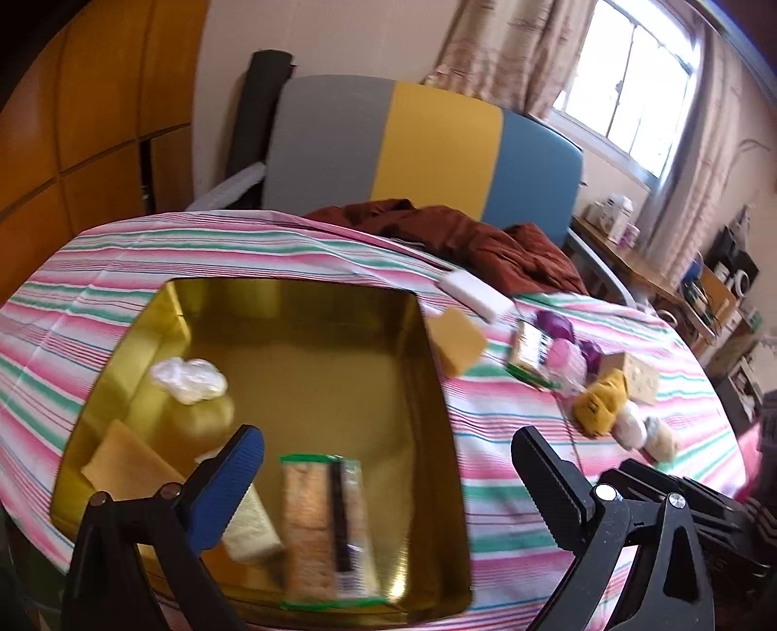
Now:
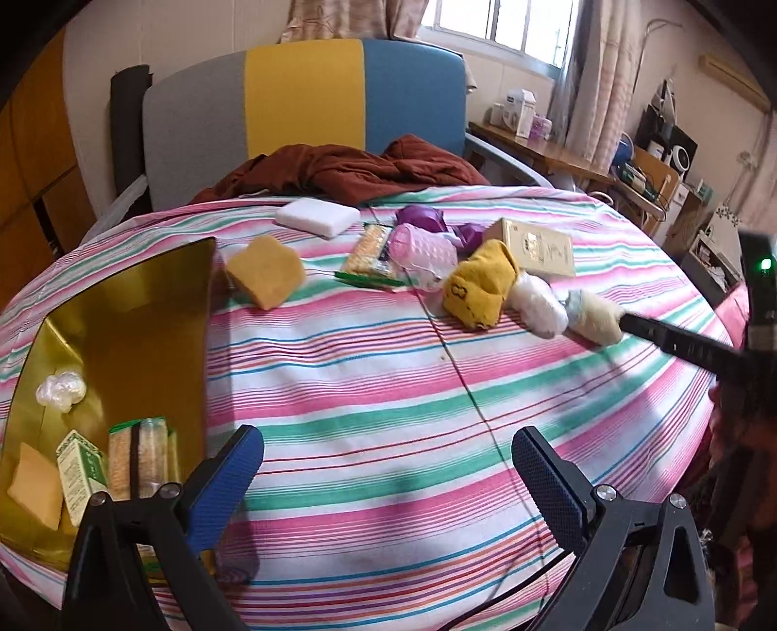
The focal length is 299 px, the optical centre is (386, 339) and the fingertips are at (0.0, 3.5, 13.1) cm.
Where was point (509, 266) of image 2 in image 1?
[625, 394]
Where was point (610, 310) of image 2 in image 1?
[672, 438]
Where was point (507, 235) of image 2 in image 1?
[625, 367]
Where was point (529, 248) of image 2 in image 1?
[634, 379]
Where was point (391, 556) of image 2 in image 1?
[532, 589]
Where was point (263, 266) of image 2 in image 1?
[458, 339]
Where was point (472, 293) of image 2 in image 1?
[601, 410]
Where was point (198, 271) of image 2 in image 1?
[384, 316]
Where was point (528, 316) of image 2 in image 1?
[621, 431]
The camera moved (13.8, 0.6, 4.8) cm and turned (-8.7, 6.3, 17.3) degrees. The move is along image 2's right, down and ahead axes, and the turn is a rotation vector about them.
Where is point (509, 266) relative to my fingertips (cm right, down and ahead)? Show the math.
Match in image 1: (625, 394)
Lens distortion: too large to triangulate
Depth ≈ 24.0 cm
Right of the camera ≈ 10.7 cm
Down from the camera ≈ -6.3 cm
From the fingertips = (right, down, depth) - fingertips = (10.7, -6.3, 24.0) - (0.0, 3.5, 13.1) = (10.7, -9.8, 10.9) cm
Between the fingers? no
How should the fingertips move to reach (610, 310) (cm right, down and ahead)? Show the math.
Match in image 1: (672, 438)
Lens distortion: too large to triangulate
Depth ≈ 23.7 cm
Right of the camera ≈ 22.5 cm
Down from the camera ≈ -2.9 cm
From the fingertips = (right, down, depth) - fingertips = (22.5, -2.9, 23.7) - (0.0, 3.5, 13.1) = (22.5, -6.4, 10.6) cm
Between the fingers? no
